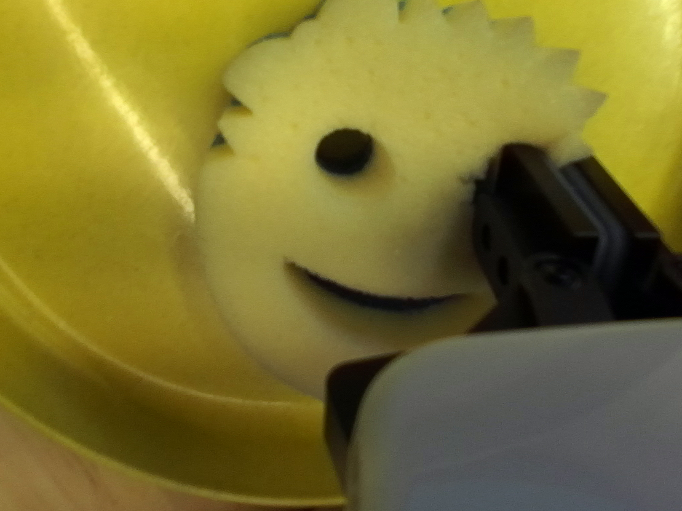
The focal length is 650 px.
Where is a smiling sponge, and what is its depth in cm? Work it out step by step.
Position in the image: (385, 96)
Edges: (252, 355), (478, 2)
Apparent span = sqrt((478 - 252)^2 + (355 - 2)^2) = 419 px
Real span: about 10.2 cm
Depth = focal length * real span / apparent span = 650 * 10.2 / 419 = 15.8 cm
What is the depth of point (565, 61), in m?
0.140
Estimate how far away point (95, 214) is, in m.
0.193
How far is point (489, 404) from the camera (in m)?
0.070
